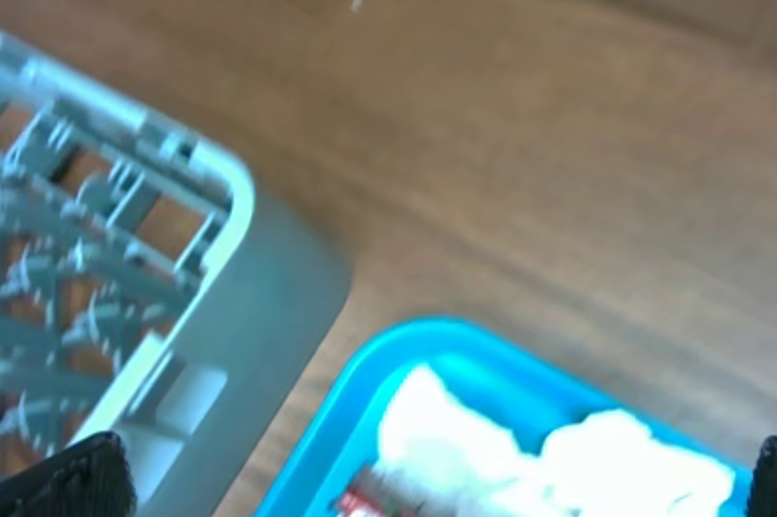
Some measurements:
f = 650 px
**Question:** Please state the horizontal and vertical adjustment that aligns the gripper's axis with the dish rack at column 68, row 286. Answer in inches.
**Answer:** left by 8.1 inches and down by 4.1 inches

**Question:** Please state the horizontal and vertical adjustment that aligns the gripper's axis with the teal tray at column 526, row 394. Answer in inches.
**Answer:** right by 1.6 inches and down by 4.7 inches

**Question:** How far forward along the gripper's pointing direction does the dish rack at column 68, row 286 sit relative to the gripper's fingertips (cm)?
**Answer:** around 24.1 centimetres

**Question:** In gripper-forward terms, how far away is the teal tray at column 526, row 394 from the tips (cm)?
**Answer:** around 16.9 centimetres

